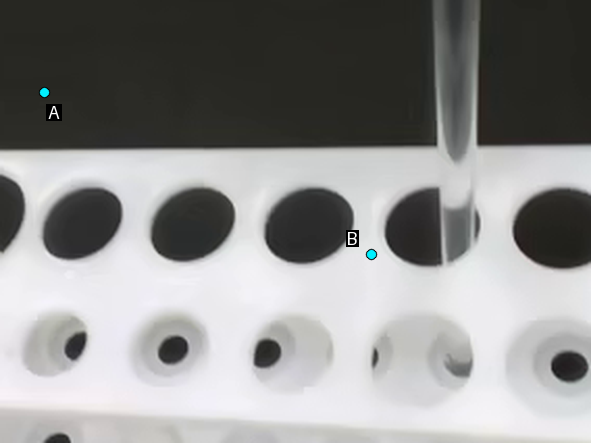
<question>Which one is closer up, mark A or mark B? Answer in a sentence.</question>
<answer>Comparing mark A with mark B, the nearer to the camera is mark B.</answer>
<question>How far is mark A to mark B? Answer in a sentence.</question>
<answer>distance from mark A to mark B is roughly 19.5 centimetres</answer>
